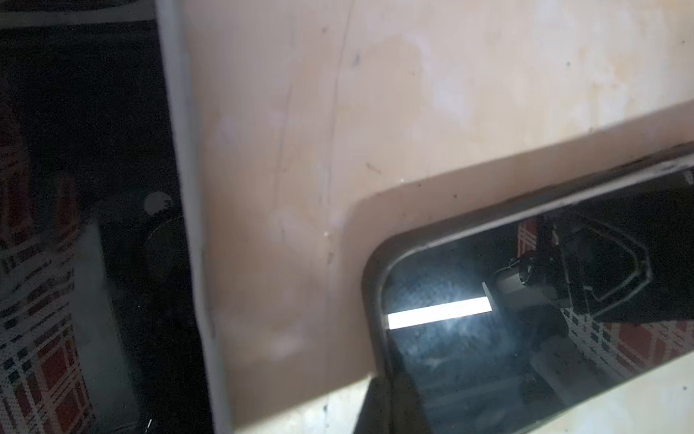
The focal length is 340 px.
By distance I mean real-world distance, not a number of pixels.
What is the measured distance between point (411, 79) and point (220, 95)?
49 millimetres

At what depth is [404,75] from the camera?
0.092 meters

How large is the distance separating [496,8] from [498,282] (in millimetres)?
75

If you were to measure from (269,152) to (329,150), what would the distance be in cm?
1.5

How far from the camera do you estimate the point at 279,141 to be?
0.294 ft

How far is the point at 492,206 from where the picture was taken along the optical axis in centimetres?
10.3

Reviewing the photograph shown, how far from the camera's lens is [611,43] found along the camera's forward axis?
0.103m

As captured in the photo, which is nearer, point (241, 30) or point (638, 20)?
point (241, 30)

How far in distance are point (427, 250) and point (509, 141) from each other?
1.71 inches

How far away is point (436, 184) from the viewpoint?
0.328 ft

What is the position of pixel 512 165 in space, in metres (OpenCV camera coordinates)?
(0.054, -0.015, 0.104)

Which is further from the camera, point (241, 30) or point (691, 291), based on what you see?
point (691, 291)

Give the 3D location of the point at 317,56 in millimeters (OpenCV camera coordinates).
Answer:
(-7, -38, 87)

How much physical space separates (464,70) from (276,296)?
0.262 ft

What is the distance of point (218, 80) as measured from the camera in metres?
0.084

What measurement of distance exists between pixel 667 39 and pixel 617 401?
0.442 ft

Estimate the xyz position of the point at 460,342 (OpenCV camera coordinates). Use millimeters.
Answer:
(34, 34, 100)

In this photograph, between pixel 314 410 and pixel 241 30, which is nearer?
pixel 241 30

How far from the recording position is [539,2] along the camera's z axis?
96 mm

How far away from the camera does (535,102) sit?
0.333ft

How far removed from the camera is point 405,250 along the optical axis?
3.65 inches
